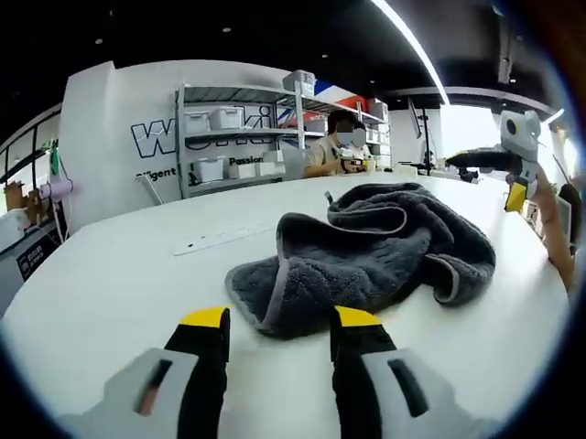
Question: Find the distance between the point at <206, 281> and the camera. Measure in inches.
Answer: 7.7 in

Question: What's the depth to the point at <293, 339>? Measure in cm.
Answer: 12.1 cm

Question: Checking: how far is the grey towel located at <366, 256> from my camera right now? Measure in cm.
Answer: 18.6 cm

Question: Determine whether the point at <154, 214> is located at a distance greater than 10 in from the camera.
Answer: Yes

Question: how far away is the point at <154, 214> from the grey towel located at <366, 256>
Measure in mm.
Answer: 680 mm

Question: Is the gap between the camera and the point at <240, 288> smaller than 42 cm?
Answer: Yes

